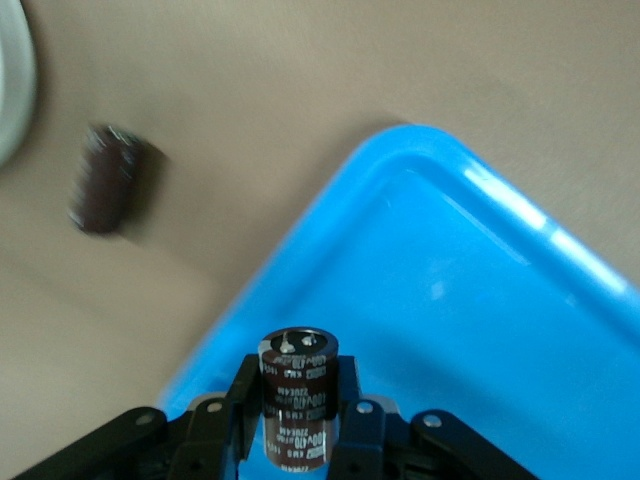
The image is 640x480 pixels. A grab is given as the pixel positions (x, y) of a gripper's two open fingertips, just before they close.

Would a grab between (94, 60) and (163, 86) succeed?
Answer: No

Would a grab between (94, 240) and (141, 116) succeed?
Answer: Yes

